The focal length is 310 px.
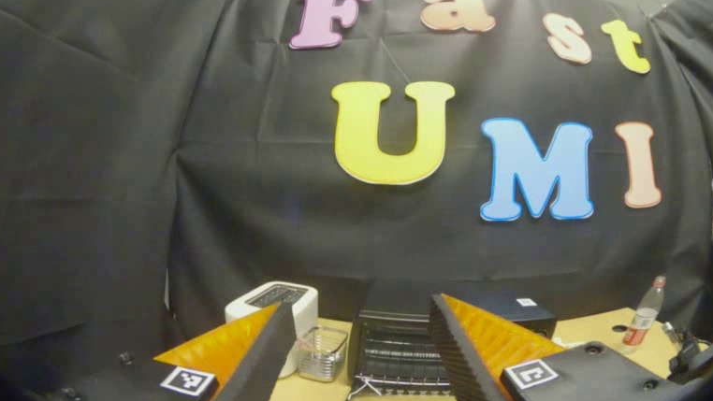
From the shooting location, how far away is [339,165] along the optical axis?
0.807 m

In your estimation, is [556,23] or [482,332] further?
[556,23]

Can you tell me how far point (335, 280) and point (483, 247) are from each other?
412 millimetres

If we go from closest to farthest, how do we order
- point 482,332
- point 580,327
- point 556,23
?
point 482,332 → point 580,327 → point 556,23

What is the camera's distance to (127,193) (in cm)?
62.3

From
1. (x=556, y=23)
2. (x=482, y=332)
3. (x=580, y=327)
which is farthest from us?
(x=556, y=23)

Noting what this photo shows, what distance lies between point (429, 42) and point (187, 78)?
2.689ft

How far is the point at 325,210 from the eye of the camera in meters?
0.807

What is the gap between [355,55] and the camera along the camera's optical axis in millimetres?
854

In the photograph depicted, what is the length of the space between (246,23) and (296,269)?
1.043 metres

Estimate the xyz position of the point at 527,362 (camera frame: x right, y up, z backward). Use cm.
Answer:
(5.9, -6.7, -7.8)

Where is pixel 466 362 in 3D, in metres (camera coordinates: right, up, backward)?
(0.039, -0.067, -0.087)

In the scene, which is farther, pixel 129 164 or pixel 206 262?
pixel 206 262

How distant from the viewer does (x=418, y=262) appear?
76.9 centimetres

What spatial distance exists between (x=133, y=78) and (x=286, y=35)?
569mm

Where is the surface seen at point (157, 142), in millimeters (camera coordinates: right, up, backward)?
(-581, 176, -718)

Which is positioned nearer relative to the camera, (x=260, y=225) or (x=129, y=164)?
(x=129, y=164)

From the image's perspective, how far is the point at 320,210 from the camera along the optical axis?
0.809 meters

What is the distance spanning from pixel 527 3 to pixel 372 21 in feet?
2.076

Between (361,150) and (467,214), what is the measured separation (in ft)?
1.141

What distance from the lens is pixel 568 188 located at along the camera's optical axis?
71.2 cm

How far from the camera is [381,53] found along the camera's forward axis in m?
0.841

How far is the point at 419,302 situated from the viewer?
0.523 meters
